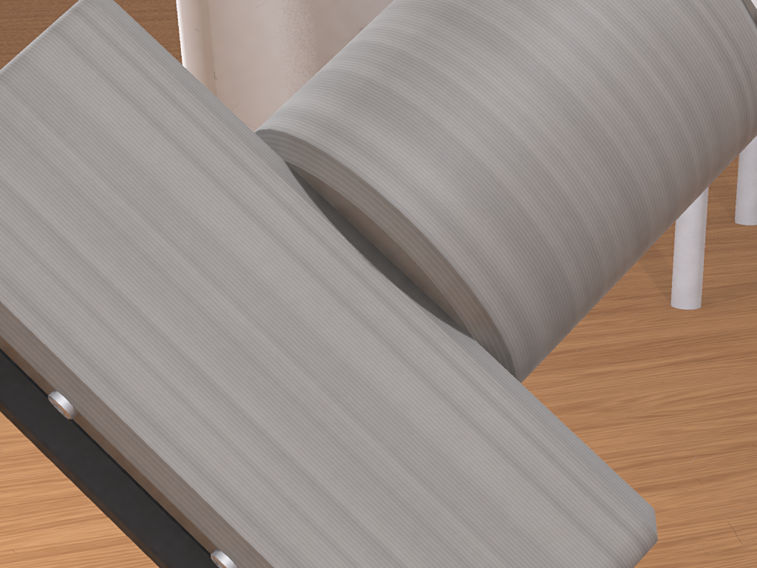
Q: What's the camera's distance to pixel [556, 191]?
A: 290 mm.
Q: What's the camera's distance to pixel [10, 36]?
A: 3541 mm.
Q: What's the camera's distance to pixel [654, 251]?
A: 1984 mm.
